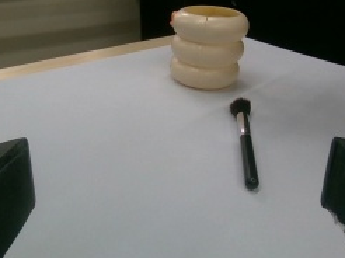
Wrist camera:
gripper aperture needed for the holder near x=208, y=48, in cm?
I'd say 9.7 centimetres.

Which of the black brush near x=246, y=145 and the holder near x=208, y=48 is at the front, depth-wise?
the black brush

I'd like to know the distance between the holder near x=208, y=48 and the black brush near x=246, y=145. [cm]
Around 15.6 centimetres, point to point.

